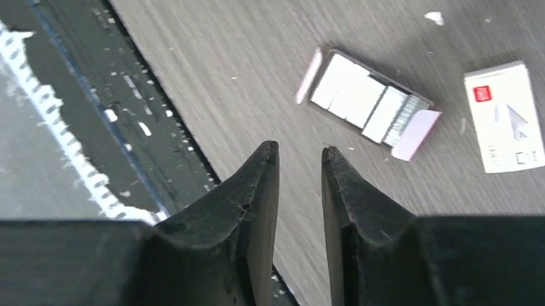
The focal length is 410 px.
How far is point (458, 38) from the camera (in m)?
0.225
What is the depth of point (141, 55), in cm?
30.9
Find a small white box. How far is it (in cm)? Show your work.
Location: (499, 85)
Opposite edges: (494, 67), (516, 170)
Span in the image = sqrt((516 - 494)^2 + (170 - 67)^2) = 105 px
True span: about 5.7 cm
Distance from the camera = focal length * true span / span in the image = 410 * 5.7 / 105 = 22.3 cm
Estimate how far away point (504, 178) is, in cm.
23.8
